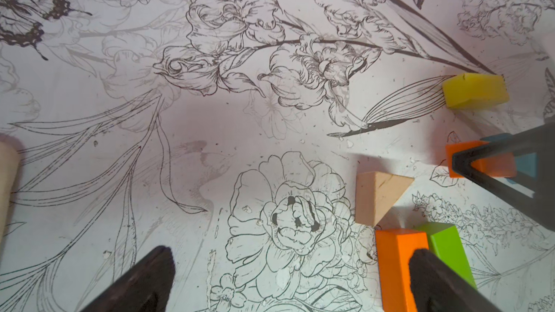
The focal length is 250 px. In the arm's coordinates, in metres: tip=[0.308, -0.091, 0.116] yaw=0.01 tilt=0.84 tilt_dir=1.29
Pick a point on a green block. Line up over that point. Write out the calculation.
Green block: at (442, 234)
Where the gripper would land: (251, 236)
Gap right in the image ≈ 0.155 m
Gap up in the image ≈ -0.001 m
Image right, in the arm's axes = (cos(yaw), sin(yaw)) = (cos(0.01), sin(0.01)) = (1.000, 0.010)
Image up, in the arm's axes = (-sin(yaw), cos(yaw)) = (-0.010, 1.000)
Move = gap right × image right + gap up × image up = 0.155 × (1.000, 0.010) + (-0.001) × (-0.010, 1.000) = (0.155, 0.001) m
New position = tip + move = (0.308, -0.091) + (0.155, 0.001) = (0.463, -0.090) m
Length of the move = √(0.155² + 0.001²) = 0.155 m
Lined up before the move (within 0.02 m)? 0.155 ≥ 0.02, so no
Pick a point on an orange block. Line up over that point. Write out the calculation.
Orange block: at (398, 241)
Where the gripper would land: (251, 236)
Gap right in the image ≈ 0.110 m
Gap up in the image ≈ -0.005 m
Image right, in the arm's axes = (cos(yaw), sin(yaw)) = (cos(0.01), sin(0.01)) = (1.000, 0.010)
Image up, in the arm's axes = (-sin(yaw), cos(yaw)) = (-0.010, 1.000)
Move = gap right × image right + gap up × image up = 0.110 × (1.000, 0.010) + (-0.005) × (-0.010, 1.000) = (0.110, -0.004) m
New position = tip + move = (0.308, -0.091) + (0.110, -0.004) = (0.418, -0.095) m
Length of the move = √(0.110² + (-0.004)²) = 0.110 m
Lined up before the move (within 0.02 m)? 0.110 ≥ 0.02, so no
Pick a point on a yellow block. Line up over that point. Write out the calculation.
Yellow block: at (472, 90)
Where the gripper would land: (251, 236)
Gap right in the image ≈ 0.223 m
Gap up in the image ≈ 0.131 m
Image right, in the arm's axes = (cos(yaw), sin(yaw)) = (cos(0.01), sin(0.01)) = (1.000, 0.010)
Image up, in the arm's axes = (-sin(yaw), cos(yaw)) = (-0.010, 1.000)
Move = gap right × image right + gap up × image up = 0.223 × (1.000, 0.010) + 0.131 × (-0.010, 1.000) = (0.222, 0.133) m
New position = tip + move = (0.308, -0.091) + (0.222, 0.133) = (0.530, 0.042) m
Length of the move = √(0.222² + 0.133²) = 0.259 m
Lined up before the move (within 0.02 m)? 0.259 ≥ 0.02, so no
